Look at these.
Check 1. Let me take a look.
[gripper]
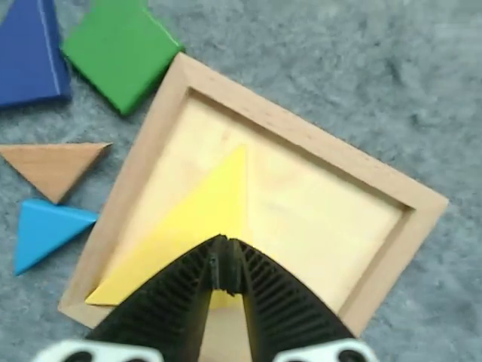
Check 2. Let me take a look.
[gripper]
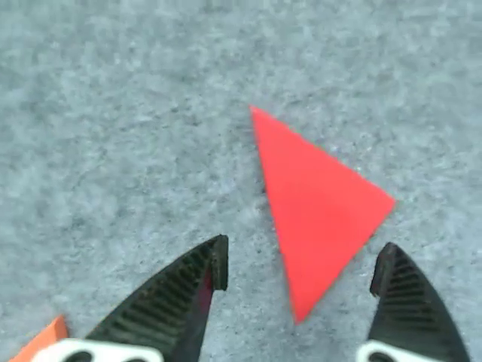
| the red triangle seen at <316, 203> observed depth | 134 mm |
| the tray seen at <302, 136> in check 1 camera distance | 129 mm |
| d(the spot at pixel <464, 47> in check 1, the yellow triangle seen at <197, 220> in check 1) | 123 mm |
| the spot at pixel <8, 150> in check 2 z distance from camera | 135 mm |
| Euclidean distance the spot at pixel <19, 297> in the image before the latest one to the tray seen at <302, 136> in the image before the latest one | 148 mm |
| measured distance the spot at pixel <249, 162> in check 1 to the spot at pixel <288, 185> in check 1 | 18 mm |
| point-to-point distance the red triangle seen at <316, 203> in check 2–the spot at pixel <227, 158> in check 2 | 40 mm |
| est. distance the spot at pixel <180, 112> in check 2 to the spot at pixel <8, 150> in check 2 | 70 mm |
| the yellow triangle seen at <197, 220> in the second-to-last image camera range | 140 mm |
